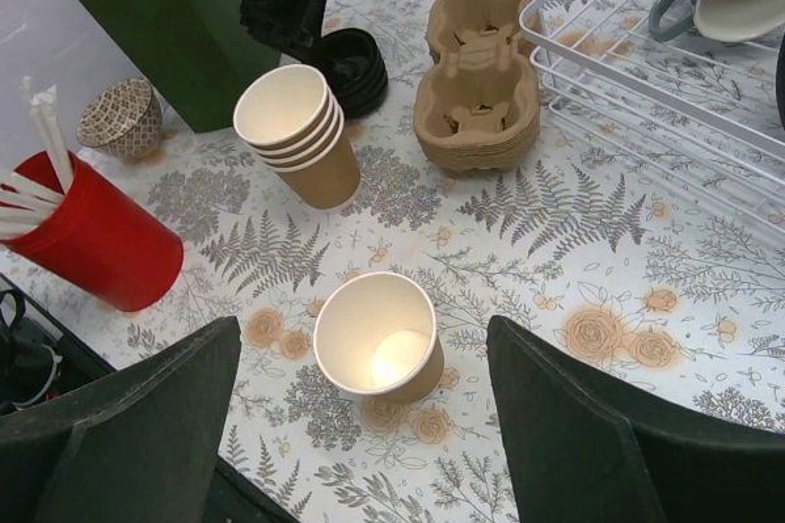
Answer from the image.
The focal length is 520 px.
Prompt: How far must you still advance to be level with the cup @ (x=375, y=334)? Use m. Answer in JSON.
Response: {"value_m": 0.150}

